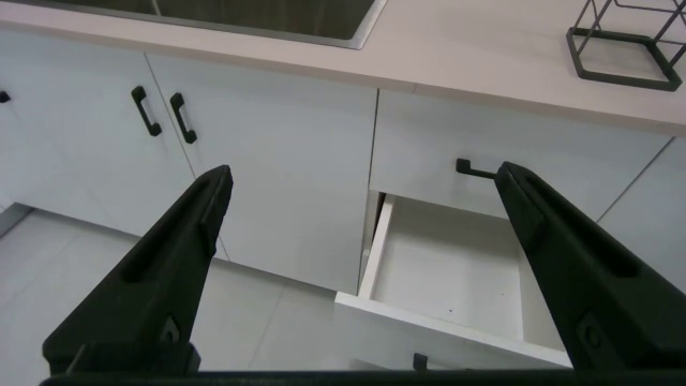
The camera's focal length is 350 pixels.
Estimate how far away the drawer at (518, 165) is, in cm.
50.7
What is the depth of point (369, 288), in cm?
56.4
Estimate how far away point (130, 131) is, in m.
0.709
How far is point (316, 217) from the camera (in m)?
0.737
